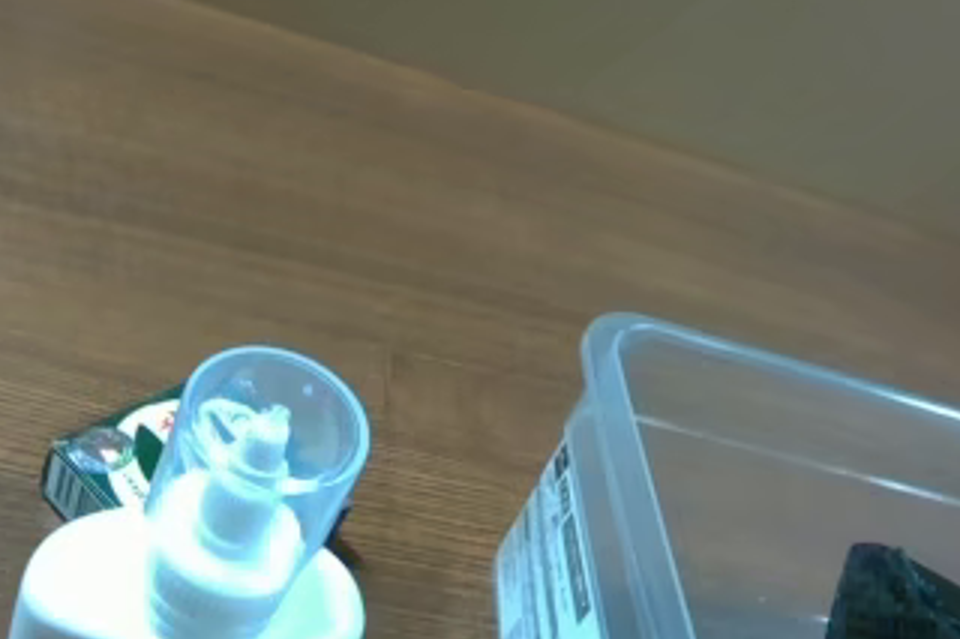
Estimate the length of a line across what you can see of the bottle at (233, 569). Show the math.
True span ~ 5.6 cm
Edge pixels: (32, 563), (350, 574)
Apparent span = sqrt((350 - 32)**2 + (574 - 563)**2) = 318 px
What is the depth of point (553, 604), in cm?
26.0
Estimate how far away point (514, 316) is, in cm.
44.1
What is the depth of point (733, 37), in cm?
61.1
